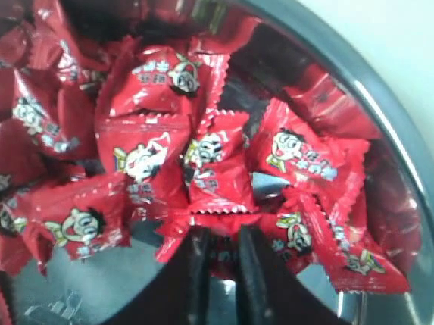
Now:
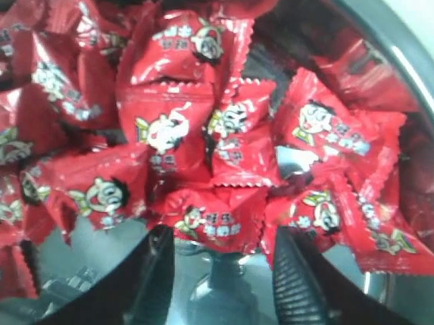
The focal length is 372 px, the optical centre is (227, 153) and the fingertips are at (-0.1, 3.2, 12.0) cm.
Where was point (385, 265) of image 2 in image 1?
[357, 285]
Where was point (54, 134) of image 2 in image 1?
[32, 166]
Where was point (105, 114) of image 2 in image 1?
[84, 146]
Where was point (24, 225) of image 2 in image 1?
[0, 256]
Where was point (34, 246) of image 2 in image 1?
[10, 277]
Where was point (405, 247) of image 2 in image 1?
[374, 267]
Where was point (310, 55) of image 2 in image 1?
[282, 87]
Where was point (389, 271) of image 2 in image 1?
[362, 291]
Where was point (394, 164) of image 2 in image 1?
[360, 188]
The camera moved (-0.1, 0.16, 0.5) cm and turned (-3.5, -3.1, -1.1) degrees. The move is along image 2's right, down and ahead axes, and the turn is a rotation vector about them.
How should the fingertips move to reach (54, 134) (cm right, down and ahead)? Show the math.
In image 1: (32, 166)
Lens distortion: small
Corrected for the turn = (32, 166) rotated by (3.5, 3.1, 1.1) degrees = (57, 140)
Parallax in y = 140 - 134 = 6 px, too small to triangulate
Depth by eye ~ 12.3 cm
Right of the camera = (x - centre x) * depth / focal length = (54 - 227) * 12.3 / 372 = -5.7 cm
Down from the camera = (y - centre y) * depth / focal length = (134 - 153) * 12.3 / 372 = -0.6 cm
Offset = (right, down, depth) - fingertips = (-5.7, -0.6, 12.3) - (-0.1, 3.2, 12.0) = (-5.6, -3.8, 0.3) cm
Between the fingers? no
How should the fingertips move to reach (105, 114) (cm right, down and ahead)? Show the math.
In image 1: (84, 146)
Lens distortion: small
Corrected for the turn = (84, 146) rotated by (3.5, 3.1, 1.1) degrees = (107, 121)
Parallax in y = 121 - 114 = 7 px, too small to triangulate
Depth by eye ~ 12.1 cm
Right of the camera = (x - centre x) * depth / focal length = (105 - 227) * 12.1 / 372 = -4.0 cm
Down from the camera = (y - centre y) * depth / focal length = (114 - 153) * 12.1 / 372 = -1.3 cm
Offset = (right, down, depth) - fingertips = (-4.0, -1.3, 12.1) - (-0.1, 3.2, 12.0) = (-3.9, -4.5, 0.1) cm
Between the fingers? no
